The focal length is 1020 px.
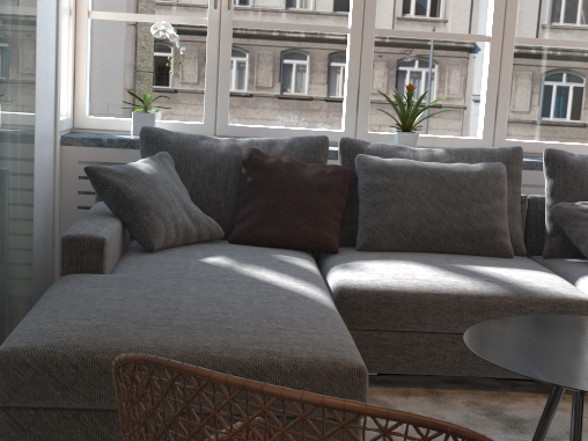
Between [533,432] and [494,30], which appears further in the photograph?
[494,30]

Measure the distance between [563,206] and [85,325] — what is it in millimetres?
2374

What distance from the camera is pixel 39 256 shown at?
425 cm

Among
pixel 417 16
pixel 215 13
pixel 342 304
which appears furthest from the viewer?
pixel 417 16

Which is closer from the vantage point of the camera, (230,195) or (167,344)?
(167,344)

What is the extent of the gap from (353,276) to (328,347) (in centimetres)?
105

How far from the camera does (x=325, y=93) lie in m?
59.4

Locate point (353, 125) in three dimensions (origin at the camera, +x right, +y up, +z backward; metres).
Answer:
(0.29, 0.46, -5.05)

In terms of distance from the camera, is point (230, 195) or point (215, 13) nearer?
point (230, 195)

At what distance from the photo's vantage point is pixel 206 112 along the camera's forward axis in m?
5.00

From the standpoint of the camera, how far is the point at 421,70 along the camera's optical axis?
190 feet

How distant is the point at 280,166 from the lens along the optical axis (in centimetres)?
431

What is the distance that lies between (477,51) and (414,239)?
54.2 meters

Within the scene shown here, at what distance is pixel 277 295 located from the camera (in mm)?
3249

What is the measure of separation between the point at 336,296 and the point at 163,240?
0.75 meters

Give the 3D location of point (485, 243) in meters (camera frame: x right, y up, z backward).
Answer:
(0.79, -0.10, -4.25)

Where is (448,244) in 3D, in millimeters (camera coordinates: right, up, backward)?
(640, -102, -4244)

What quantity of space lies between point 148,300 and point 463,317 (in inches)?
46.9

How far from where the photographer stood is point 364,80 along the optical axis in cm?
502

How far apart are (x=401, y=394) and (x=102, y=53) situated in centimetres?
5949

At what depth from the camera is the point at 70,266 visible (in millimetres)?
3489

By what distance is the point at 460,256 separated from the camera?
4.22m

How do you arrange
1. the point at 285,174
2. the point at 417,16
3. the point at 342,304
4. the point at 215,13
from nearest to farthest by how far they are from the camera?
the point at 342,304
the point at 285,174
the point at 215,13
the point at 417,16
